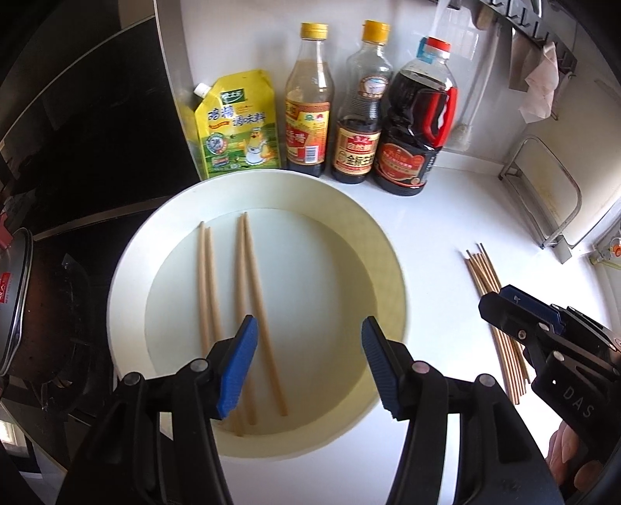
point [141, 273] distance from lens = 22 cm.
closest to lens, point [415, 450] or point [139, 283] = Point [415, 450].
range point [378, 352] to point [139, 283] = 26 cm.
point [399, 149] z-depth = 30 cm.
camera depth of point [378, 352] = 9 cm.
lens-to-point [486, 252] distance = 31 cm.
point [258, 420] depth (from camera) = 18 cm.
